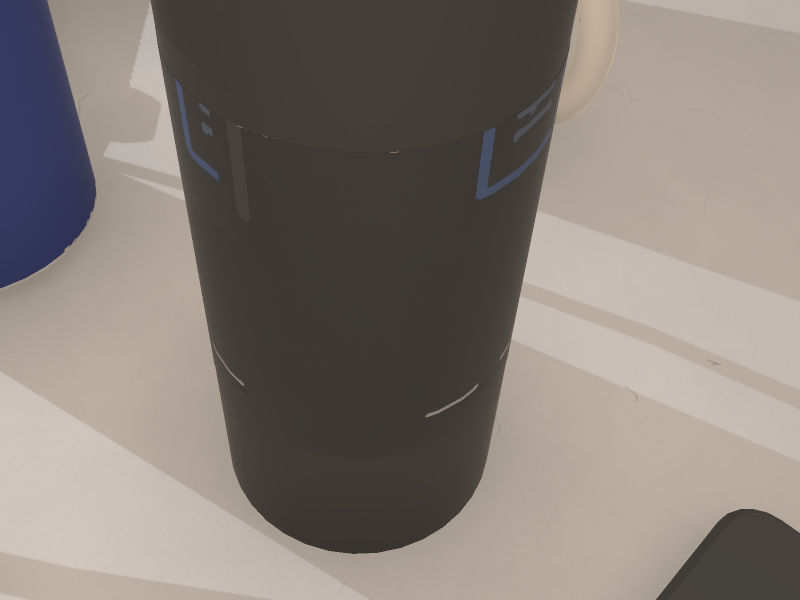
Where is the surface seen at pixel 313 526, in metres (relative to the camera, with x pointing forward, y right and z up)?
(0.211, -0.018, -0.047)

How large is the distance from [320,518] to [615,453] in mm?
73

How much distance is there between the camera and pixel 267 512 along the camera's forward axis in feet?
0.72

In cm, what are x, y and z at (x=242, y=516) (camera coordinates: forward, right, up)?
(22.2, -3.4, -4.7)

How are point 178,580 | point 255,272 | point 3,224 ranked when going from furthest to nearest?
point 3,224
point 178,580
point 255,272

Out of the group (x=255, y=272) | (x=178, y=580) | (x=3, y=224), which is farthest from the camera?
(x=3, y=224)

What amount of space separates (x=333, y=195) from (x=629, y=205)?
171 millimetres

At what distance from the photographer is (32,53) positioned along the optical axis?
0.23 m

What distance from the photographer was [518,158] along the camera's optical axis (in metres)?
0.14

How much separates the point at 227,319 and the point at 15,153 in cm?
9.2

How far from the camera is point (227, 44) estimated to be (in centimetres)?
12.2

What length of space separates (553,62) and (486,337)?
0.06 m

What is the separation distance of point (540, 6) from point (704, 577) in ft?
0.43

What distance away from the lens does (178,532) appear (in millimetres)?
219

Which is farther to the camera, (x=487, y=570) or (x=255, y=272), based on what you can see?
(x=487, y=570)

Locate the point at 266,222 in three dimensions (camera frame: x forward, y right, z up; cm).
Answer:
(14.3, -1.9, 1.1)

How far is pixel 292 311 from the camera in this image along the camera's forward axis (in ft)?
0.51

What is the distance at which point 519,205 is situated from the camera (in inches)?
6.03

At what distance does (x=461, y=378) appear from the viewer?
0.18 metres

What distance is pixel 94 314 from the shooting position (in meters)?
0.26

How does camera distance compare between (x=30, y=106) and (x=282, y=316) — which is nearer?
(x=282, y=316)

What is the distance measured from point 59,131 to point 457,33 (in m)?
0.15

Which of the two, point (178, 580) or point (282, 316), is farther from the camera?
point (178, 580)
